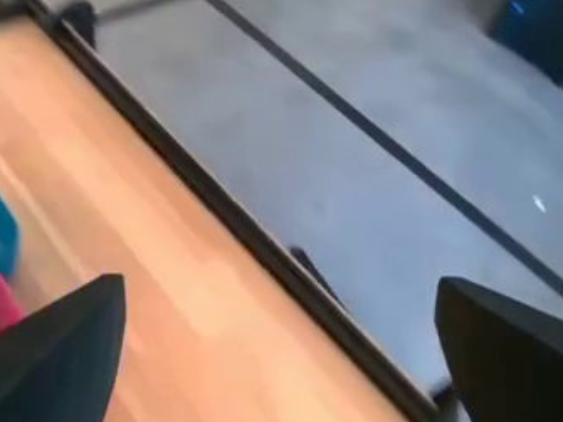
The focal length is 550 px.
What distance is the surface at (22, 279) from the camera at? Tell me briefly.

It's 49 centimeters away.

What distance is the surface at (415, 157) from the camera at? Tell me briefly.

It's 205 centimeters away.

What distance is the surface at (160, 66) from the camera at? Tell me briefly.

It's 199 centimeters away.

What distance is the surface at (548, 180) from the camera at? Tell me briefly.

It's 217 centimeters away.

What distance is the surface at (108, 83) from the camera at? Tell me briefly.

It's 66 centimeters away.

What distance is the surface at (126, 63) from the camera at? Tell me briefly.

It's 196 centimeters away.

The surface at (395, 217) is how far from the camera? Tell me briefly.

184 centimeters from the camera.

